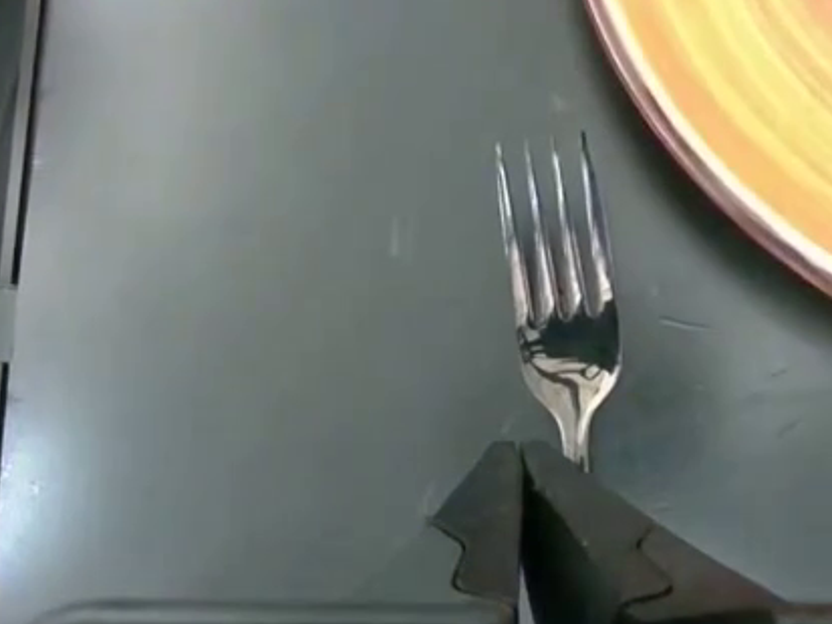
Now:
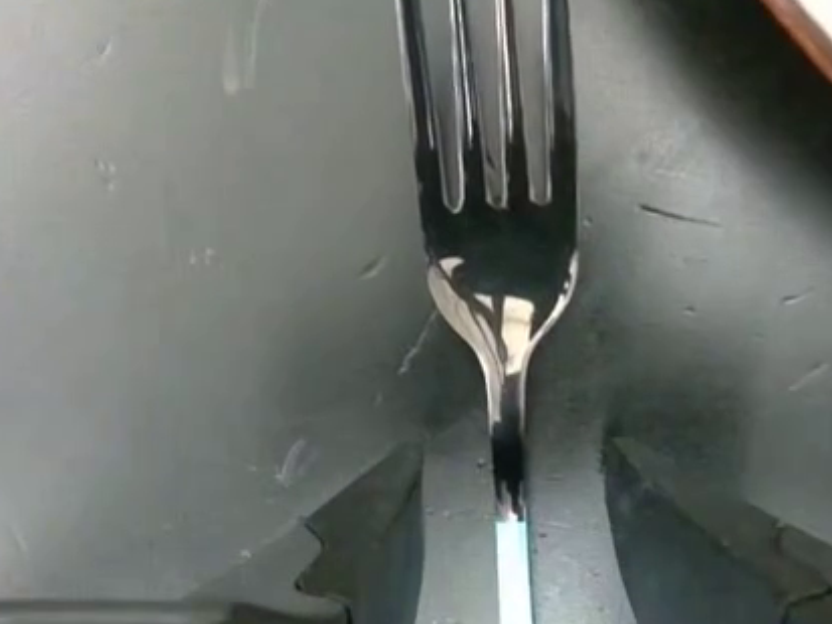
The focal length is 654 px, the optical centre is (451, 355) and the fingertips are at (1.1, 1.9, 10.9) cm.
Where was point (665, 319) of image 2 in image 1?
[685, 392]
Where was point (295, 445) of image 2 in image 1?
[432, 484]
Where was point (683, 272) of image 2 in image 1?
[695, 360]
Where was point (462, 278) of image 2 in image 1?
[545, 364]
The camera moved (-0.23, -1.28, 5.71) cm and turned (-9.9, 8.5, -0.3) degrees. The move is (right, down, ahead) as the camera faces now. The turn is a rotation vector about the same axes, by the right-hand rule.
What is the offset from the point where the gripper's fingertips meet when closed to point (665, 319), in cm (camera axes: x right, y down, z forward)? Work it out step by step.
Same point in image 1: (685, 392)
Lens distortion: small
With the camera's turn undone = (685, 392) rotated by (9.9, -8.5, 0.3) degrees = (581, 280)
Parallax in x = 581 - 665 = -84 px
Pixels from centre = 581 - 451 = 130 px
Depth = (focal length * move right - pixels from centre * move ahead) / parallax = (654 * (-0.23) - 130 * 5.71) / (-84) = (-150.42 - 742.3) / (-84) = -892.72 / (-84) = 10.6 cm
Right of the camera = (x - centre x) * depth / focal length = (665 - 451) * 10.6 / 654 = 3.5 cm
Down from the camera = (y - centre y) * depth / focal length = (319 - 355) * 10.6 / 654 = -0.6 cm
Offset = (right, down, depth) - fingertips = (3.5, -0.6, 10.6) - (1.1, 1.9, 10.9) = (2.4, -2.5, -0.3) cm
Is that point where the fingertips would close? no
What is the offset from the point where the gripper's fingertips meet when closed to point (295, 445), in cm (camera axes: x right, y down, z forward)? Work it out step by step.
Same point in image 1: (432, 484)
Lens distortion: small
With the camera's turn undone = (432, 484) rotated by (9.9, -8.5, 0.3) degrees = (334, 370)
Parallax in y = 370 - 445 = -75 px
Pixels from centre = 370 - 355 = 15 px
Depth = (focal length * move down - pixels from centre * move ahead) / parallax = (654 * (-1.28) - 15 * 5.71) / (-75) = (-837.12 - 85.65) / (-75) = -922.77 / (-75) = 12.3 cm
Right of the camera = (x - centre x) * depth / focal length = (295 - 451) * 12.3 / 654 = -2.9 cm
Down from the camera = (y - centre y) * depth / focal length = (445 - 355) * 12.3 / 654 = 1.7 cm
Offset = (right, down, depth) - fingertips = (-2.9, 1.7, 12.3) - (1.1, 1.9, 10.9) = (-4.0, -0.2, 1.4) cm
Is that point where the fingertips would close? maybe
